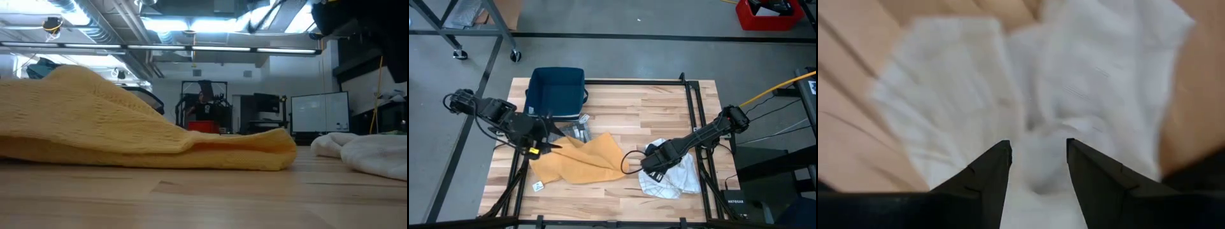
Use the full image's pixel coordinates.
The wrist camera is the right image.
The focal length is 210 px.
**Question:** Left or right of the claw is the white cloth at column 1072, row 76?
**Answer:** Right

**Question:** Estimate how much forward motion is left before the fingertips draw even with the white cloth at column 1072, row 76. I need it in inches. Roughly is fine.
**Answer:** 3 in

